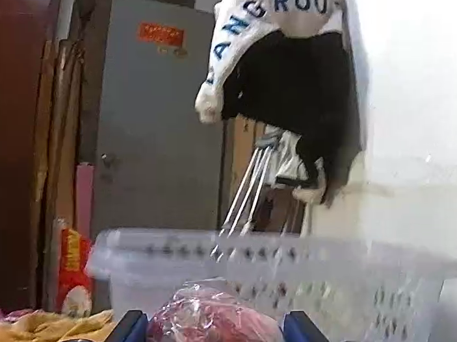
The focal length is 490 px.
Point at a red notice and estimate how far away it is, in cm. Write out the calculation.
Location: (160, 34)
Edge pixels: (138, 30), (184, 39)
Size in the image = sqrt((184 - 138)^2 + (39 - 30)^2) = 47 px
Real size ≈ 27.6 cm
Distance from the camera = focal length * real size / size in the image = 490 * 27.6 / 47 = 287.7 cm
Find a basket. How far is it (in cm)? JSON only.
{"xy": [280, 270], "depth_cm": 30.3}
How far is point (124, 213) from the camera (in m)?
2.751
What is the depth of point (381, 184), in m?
1.330
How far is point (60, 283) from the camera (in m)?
2.506
